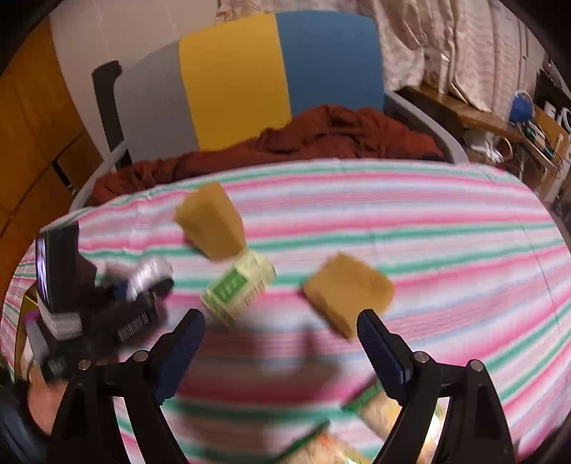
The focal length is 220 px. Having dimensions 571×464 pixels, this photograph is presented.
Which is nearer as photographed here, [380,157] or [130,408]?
[130,408]

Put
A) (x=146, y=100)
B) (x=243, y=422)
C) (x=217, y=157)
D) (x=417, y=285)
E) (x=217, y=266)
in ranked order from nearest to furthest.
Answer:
(x=243, y=422) < (x=417, y=285) < (x=217, y=266) < (x=217, y=157) < (x=146, y=100)

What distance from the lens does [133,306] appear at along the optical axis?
0.133 metres

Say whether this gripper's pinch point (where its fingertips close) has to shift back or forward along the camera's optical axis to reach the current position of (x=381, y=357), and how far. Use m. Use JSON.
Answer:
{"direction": "back", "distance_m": 0.049}

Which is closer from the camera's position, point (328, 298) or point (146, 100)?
point (328, 298)

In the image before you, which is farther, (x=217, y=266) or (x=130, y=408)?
(x=217, y=266)

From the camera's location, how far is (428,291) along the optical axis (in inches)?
7.04

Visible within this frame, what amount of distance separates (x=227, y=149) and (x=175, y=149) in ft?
2.092

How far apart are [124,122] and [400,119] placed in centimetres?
112.8

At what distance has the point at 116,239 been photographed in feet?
0.973

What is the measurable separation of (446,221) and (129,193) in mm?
611

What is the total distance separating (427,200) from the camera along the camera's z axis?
0.246m

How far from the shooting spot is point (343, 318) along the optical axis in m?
0.162

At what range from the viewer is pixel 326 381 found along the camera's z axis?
15.3 cm

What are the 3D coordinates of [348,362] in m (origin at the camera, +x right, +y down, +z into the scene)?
(0.056, 0.092, 0.158)

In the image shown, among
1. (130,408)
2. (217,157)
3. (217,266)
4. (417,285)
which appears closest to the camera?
(130,408)

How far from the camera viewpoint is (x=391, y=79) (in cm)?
63.3

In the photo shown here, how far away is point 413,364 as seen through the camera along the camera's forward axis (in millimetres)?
66

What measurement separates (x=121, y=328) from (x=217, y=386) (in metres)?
0.095

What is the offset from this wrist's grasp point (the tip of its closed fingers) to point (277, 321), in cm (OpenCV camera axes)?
(-0.4, 2.6, 6.0)

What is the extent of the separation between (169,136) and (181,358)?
0.982 meters

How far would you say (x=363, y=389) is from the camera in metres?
0.142

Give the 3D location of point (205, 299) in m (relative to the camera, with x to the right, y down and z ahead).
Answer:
(-0.067, 0.043, 0.186)

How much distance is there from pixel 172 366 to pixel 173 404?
0.139m

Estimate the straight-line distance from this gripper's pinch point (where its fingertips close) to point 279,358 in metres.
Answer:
0.067

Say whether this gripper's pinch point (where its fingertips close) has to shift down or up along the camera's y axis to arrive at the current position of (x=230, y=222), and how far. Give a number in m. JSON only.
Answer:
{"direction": "up", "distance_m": 0.065}

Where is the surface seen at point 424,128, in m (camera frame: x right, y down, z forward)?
(0.408, -0.346, 0.448)
